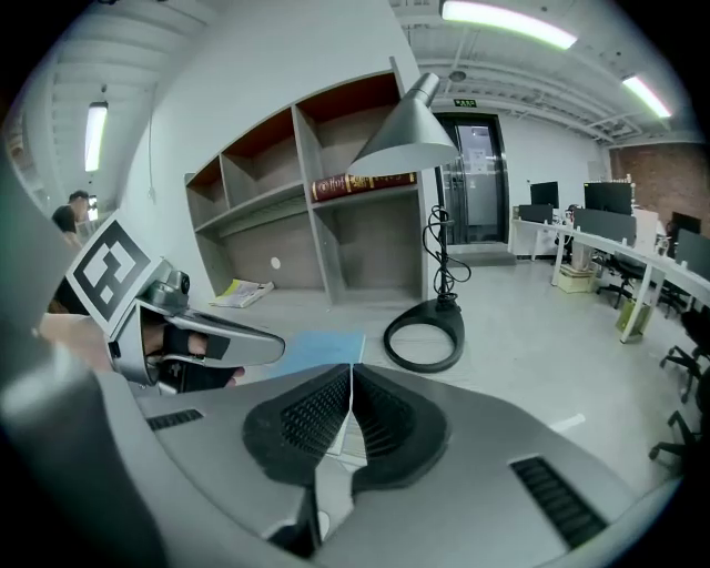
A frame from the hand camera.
Question: is the spot at x=368, y=305 more distant from the lens than the spot at x=477, y=239
Answer: No.

Question: depth check: the spot at x=479, y=383 vs the spot at x=280, y=221, which is farther
Answer: The spot at x=280, y=221.

Question: Which one is farther, camera-wise: the spot at x=223, y=310 or the spot at x=505, y=305?
Answer: The spot at x=505, y=305.

Question: What's the depth to the spot at x=302, y=196 in m?
Answer: 0.49 meters.

Question: what's the real distance the spot at x=223, y=310 to the spot at x=505, y=305
I need it in m.
Answer: 2.28 meters.

Question: I need the actual distance from the spot at x=479, y=383 to the spot at x=368, y=305, not the on-screen one. I need it in m.
Answer: 0.31 meters.

